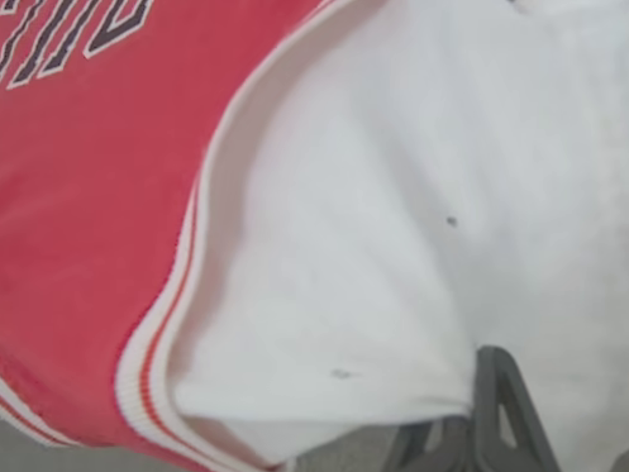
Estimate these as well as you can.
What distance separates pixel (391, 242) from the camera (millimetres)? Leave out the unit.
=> 117
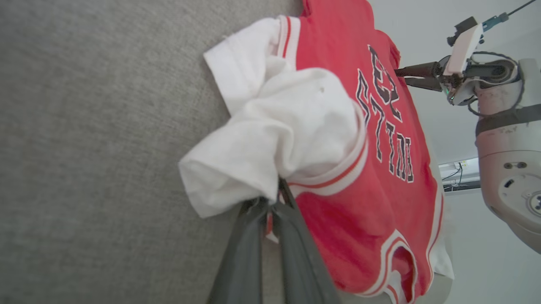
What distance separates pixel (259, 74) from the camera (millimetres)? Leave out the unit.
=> 107
